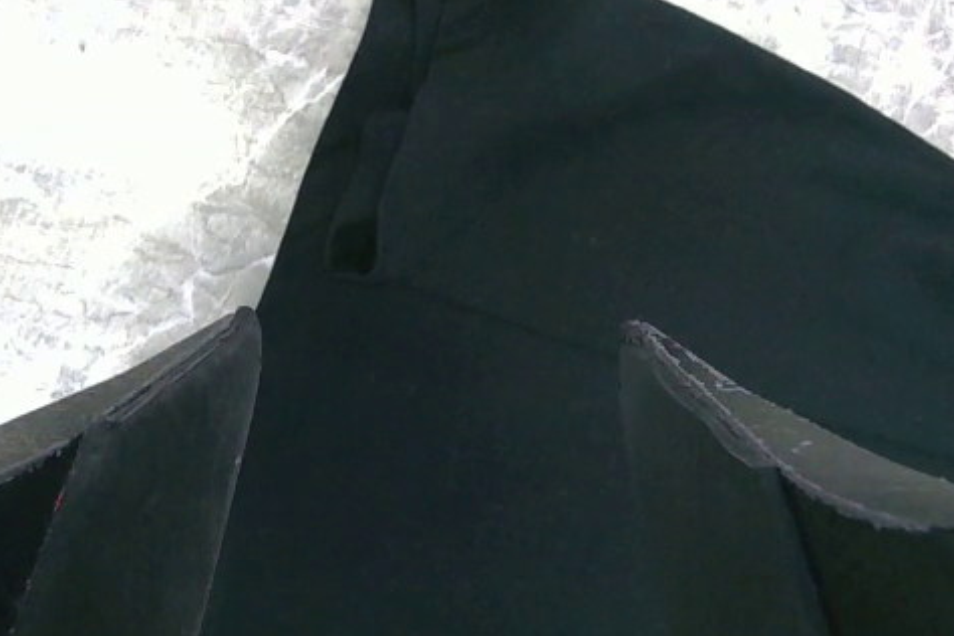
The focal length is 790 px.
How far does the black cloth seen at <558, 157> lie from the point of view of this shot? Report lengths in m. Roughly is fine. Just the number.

0.29

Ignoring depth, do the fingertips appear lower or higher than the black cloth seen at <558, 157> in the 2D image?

lower

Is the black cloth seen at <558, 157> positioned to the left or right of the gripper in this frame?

right

